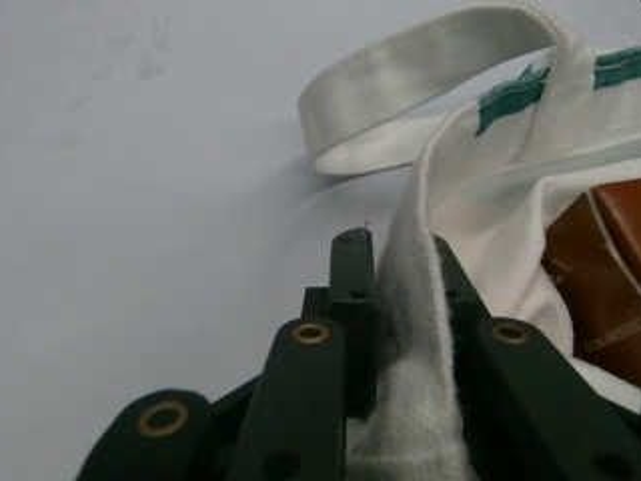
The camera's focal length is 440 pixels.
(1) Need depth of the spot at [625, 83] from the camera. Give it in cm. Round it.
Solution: 12cm
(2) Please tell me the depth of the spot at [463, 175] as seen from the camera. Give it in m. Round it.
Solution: 0.11m
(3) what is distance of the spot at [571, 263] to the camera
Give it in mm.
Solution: 102mm
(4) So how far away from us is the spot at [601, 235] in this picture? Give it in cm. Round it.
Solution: 9cm
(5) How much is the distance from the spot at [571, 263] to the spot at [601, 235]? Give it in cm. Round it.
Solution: 1cm
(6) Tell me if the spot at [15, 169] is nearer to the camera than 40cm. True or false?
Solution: true
